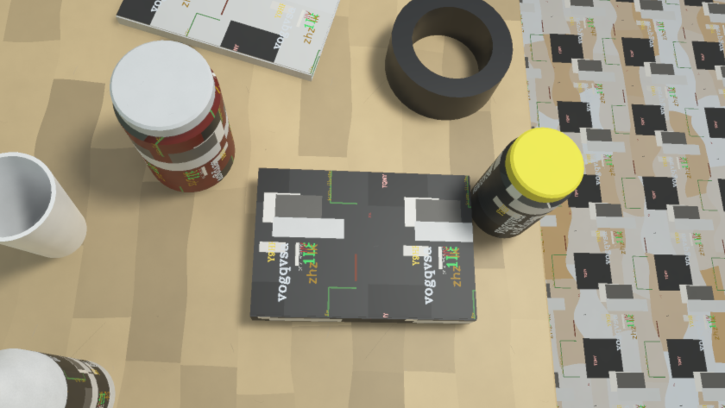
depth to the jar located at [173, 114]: 42.7 cm
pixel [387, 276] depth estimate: 51.6 cm
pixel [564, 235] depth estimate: 125.7 cm
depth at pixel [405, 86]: 56.9 cm
